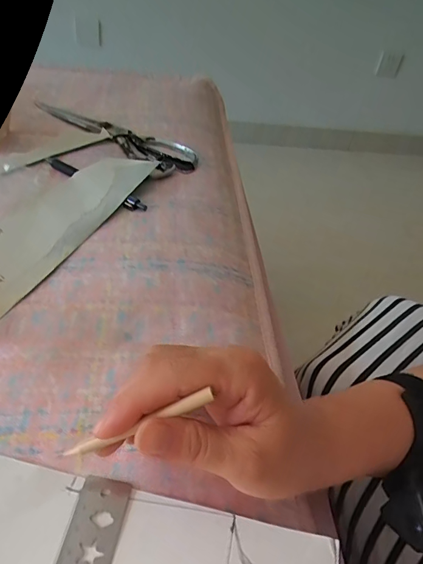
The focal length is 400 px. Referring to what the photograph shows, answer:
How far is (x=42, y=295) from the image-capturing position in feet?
1.040

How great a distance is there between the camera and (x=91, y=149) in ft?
1.660

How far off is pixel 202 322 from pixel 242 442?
13.6 cm

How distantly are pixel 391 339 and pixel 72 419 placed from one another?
0.315 metres

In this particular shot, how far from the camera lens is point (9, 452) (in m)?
0.228

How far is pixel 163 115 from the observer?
58.5cm

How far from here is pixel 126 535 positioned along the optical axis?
0.206 m

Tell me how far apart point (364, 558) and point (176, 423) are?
256mm

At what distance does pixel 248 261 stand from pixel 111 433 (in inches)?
9.49

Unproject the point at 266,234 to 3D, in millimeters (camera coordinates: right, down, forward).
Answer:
(184, -158, 1339)

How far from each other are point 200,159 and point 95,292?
26.2cm

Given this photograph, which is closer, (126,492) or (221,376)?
(221,376)

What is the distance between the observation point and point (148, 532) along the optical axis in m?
0.207

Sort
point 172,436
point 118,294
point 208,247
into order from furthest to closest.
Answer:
point 208,247 → point 118,294 → point 172,436

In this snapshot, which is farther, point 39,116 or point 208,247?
point 39,116

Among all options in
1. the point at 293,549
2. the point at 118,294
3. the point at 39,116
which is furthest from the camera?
the point at 39,116

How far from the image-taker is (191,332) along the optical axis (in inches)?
12.30

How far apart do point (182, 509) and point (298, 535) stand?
0.207ft

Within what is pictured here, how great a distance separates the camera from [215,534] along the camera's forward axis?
20.9cm

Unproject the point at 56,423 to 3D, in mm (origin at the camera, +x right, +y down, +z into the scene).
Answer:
(-94, 86, 243)

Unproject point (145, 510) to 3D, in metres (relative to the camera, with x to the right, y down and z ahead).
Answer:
(-0.035, 0.122, 0.214)

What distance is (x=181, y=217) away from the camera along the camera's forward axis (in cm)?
40.3

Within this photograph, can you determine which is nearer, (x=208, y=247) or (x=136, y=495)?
(x=136, y=495)
